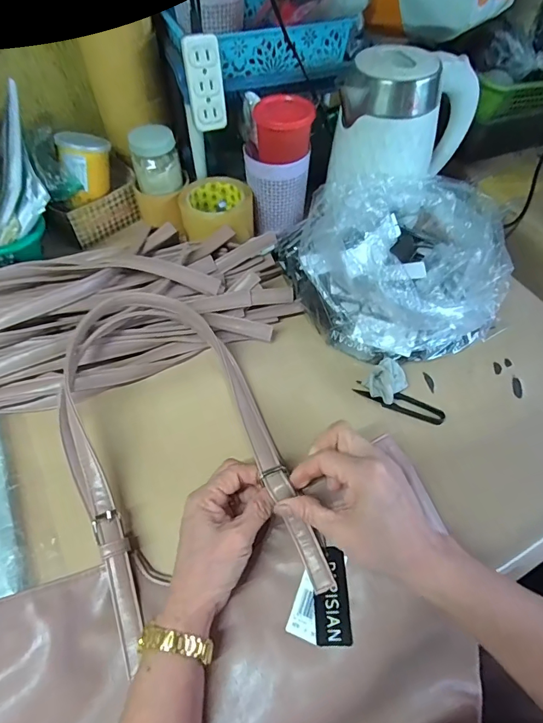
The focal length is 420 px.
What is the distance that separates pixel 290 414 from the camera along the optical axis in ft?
1.542

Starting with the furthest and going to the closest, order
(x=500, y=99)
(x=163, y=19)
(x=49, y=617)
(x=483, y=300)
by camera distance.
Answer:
(x=500, y=99), (x=163, y=19), (x=483, y=300), (x=49, y=617)

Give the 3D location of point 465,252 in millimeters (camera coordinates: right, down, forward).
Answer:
(234, -132, 509)

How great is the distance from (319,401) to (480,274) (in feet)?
0.802

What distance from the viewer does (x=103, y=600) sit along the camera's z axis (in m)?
0.344

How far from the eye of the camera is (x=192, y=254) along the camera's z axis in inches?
22.06

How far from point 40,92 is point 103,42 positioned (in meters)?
0.139

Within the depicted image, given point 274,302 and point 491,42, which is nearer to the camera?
point 274,302

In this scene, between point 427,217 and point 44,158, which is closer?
point 44,158

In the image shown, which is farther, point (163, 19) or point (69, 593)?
point (163, 19)

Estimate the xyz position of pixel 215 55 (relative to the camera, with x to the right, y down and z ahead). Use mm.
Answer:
(-67, -366, 504)

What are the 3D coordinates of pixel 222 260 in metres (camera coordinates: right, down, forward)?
(-0.065, -0.134, 0.558)

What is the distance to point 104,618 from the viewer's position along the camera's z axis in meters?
0.338

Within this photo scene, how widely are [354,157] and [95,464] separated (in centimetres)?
49.3

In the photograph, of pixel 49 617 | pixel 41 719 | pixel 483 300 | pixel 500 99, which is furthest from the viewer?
pixel 500 99

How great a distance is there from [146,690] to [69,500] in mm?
201

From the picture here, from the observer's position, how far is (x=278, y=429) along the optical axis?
0.459 m

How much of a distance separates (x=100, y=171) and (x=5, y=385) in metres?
0.333

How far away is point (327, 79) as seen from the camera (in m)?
0.556

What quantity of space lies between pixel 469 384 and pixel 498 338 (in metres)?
0.083

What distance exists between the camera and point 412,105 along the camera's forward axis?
0.523 metres

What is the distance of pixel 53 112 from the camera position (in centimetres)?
64.0

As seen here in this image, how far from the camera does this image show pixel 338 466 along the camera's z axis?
323 mm
